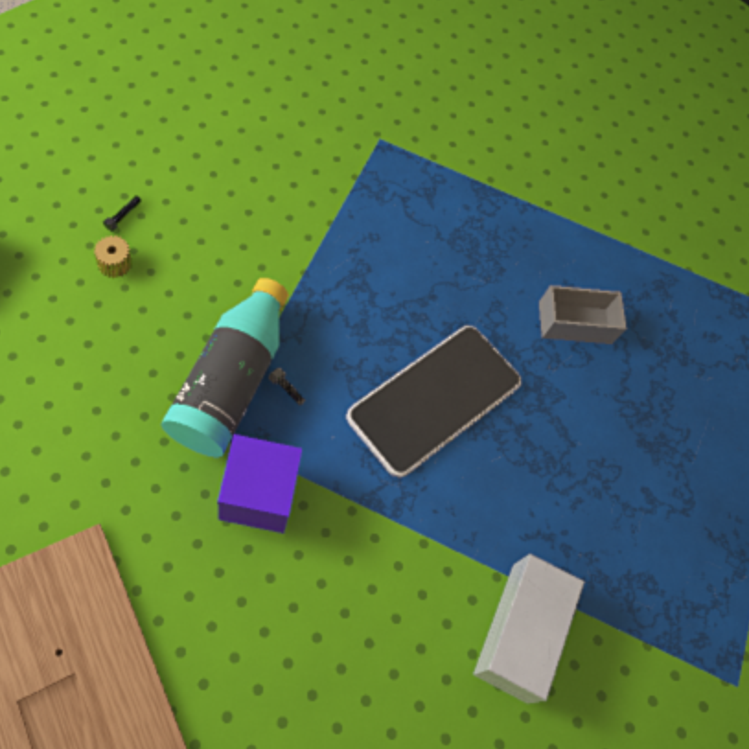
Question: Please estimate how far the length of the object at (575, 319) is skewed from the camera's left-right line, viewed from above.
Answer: 1°

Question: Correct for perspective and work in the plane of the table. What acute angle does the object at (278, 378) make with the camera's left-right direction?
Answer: 46°

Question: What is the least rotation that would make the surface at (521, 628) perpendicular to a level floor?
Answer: 90°

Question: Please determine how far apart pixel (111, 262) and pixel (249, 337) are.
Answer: 0.151 meters

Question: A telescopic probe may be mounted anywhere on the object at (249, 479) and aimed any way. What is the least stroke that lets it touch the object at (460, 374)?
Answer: 0.060 meters

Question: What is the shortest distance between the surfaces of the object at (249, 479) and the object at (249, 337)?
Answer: 0.005 meters

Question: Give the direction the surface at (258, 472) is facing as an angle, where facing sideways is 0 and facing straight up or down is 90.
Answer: 90°

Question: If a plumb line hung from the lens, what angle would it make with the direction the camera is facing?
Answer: 26°

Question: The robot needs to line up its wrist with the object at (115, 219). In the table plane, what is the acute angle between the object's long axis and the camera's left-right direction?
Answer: 56°

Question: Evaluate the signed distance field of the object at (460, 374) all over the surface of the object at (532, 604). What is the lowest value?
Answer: 0.107 meters

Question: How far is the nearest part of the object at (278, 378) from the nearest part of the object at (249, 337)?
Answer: 0.007 meters

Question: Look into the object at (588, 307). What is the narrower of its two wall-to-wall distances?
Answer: 0.034 meters

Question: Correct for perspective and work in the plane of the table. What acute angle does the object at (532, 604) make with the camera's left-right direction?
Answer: 65°

